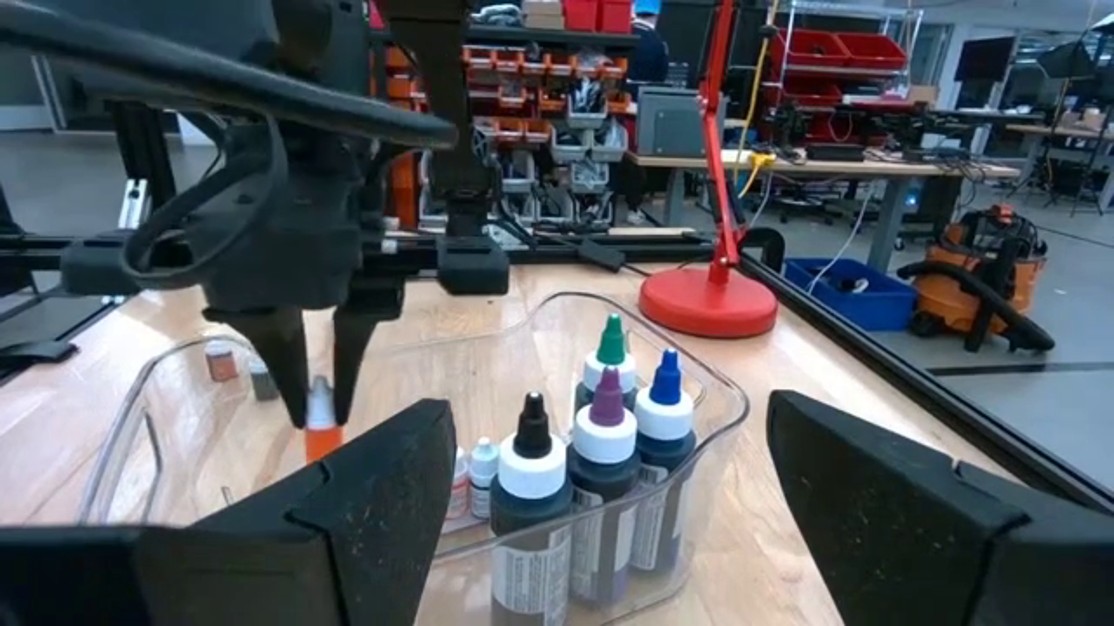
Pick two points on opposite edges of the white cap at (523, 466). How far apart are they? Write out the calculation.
Physical size ≈ 2.7 cm
Endpoints: (498, 466), (564, 466)
Apparent size = 564 − 498 = 66 px
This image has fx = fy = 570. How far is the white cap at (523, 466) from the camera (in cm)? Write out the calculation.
Distance = focal length × physical size ÷ apparent size = 570 × 2.7 ÷ 66 = 23.3 cm
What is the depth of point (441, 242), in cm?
26.9
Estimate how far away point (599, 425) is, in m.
0.244
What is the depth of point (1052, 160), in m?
4.936
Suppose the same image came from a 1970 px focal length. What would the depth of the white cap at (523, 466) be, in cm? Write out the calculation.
Distance = focal length × physical size ÷ apparent size = 1970 × 2.7 ÷ 66 = 80.6 cm
